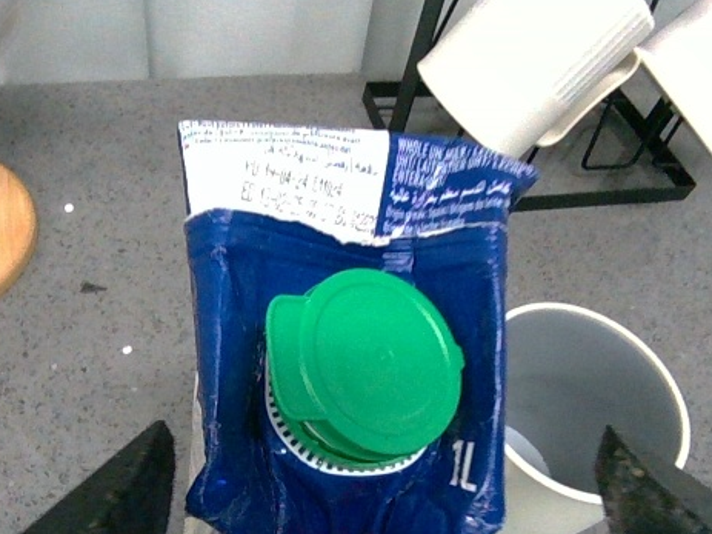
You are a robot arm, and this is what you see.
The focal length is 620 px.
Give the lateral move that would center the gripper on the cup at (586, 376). Best guess: 10.0 centimeters to the right.
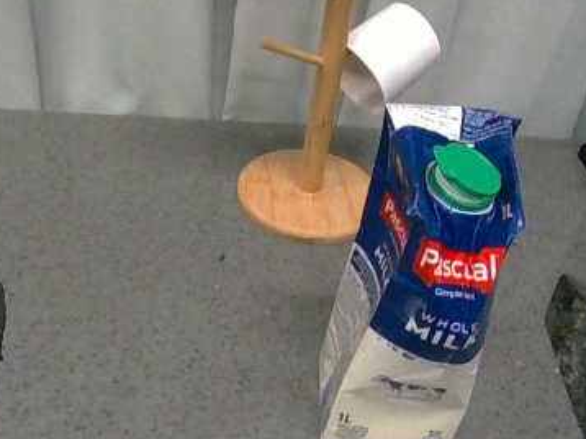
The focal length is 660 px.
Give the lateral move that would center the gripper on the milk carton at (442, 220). Best guess: 9.4 centimeters to the right.
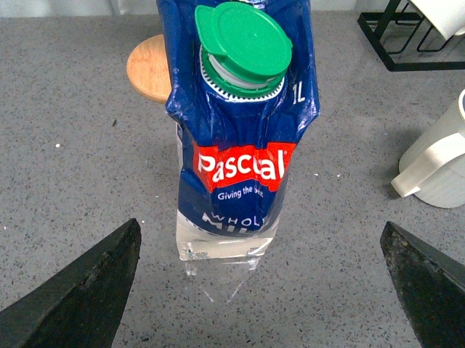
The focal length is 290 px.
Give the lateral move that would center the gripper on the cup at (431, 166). Best guess: 15.4 centimeters to the right.
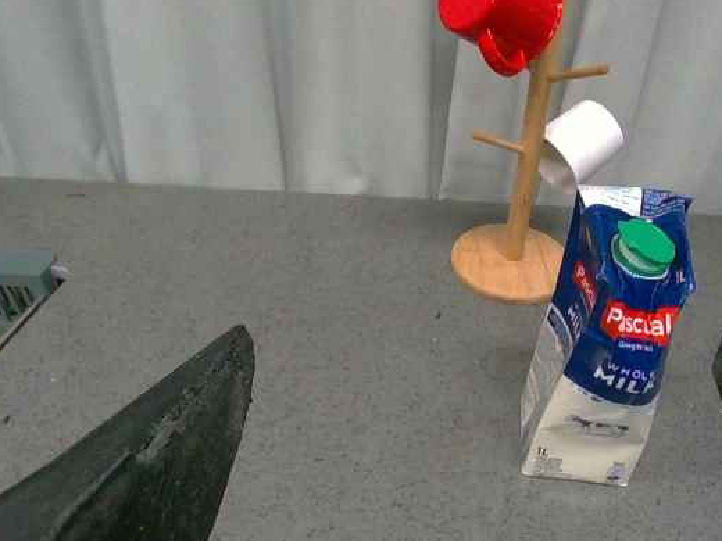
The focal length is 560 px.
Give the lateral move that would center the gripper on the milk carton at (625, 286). Best guess: 9.3 centimeters to the right.
